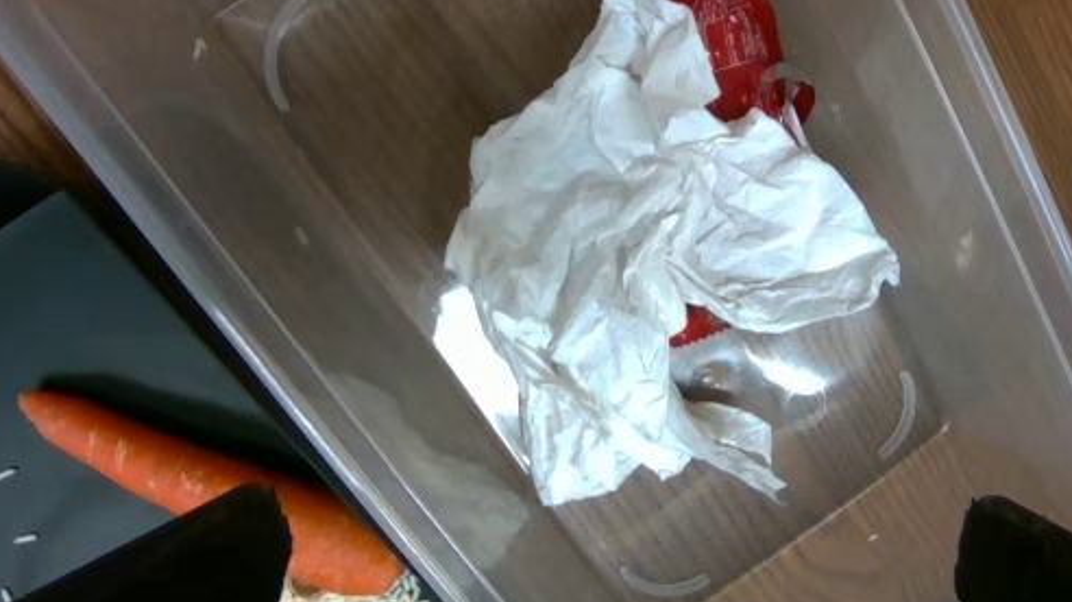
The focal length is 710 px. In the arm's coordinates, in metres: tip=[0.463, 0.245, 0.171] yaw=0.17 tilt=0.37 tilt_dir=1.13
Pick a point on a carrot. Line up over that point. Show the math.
Carrot: at (175, 474)
Where the gripper would land: (533, 312)
Offset right in the image ≈ -0.115 m
Offset up in the image ≈ -0.053 m
Image right, in the arm's axes = (cos(yaw), sin(yaw)) = (cos(0.17), sin(0.17)) = (0.986, 0.169)
Image up, in the arm's axes = (-sin(yaw), cos(yaw)) = (-0.169, 0.986)
Move = offset right × image right + offset up × image up = -0.115 × (0.986, 0.169) + (-0.053) × (-0.169, 0.986) = (-0.104, -0.072) m
Target = tip + move = (0.463, 0.245) + (-0.104, -0.072) = (0.359, 0.173) m
Distance to move = √((-0.104)² + (-0.072)²) = 0.126 m
Lined up to begin with (within 0.02 m)? 0.126 ≥ 0.02, so no
